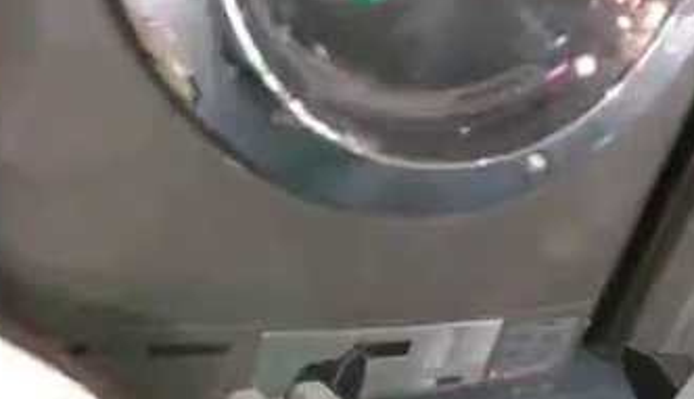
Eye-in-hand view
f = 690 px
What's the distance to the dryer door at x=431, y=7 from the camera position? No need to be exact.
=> 64 cm
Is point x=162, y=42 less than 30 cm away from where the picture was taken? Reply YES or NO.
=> NO
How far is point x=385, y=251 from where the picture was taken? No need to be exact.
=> 70 cm
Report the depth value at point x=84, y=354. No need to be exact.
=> 68 cm
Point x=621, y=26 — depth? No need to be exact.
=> 66 cm
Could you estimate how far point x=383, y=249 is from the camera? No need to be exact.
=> 70 cm
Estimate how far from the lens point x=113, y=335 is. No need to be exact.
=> 67 cm
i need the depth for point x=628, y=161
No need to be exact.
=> 73 cm
